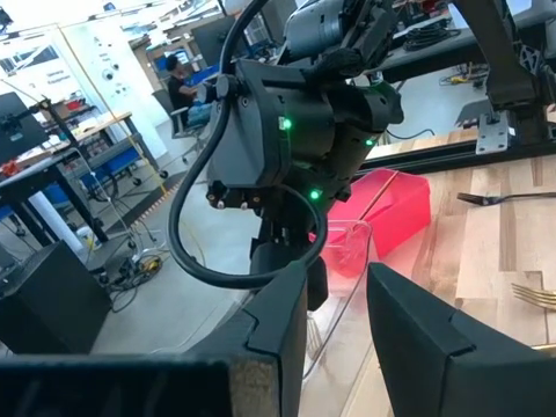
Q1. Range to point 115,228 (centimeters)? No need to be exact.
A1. I'd estimate 381 centimeters.

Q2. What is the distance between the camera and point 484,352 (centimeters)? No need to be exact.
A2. About 6 centimeters from the camera.

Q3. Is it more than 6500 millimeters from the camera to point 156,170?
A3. nope

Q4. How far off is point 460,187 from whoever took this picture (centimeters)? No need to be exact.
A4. I'd say 60 centimeters.

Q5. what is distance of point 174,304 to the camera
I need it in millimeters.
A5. Point 174,304 sits about 2343 millimeters away.

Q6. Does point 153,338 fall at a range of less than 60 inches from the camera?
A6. nope

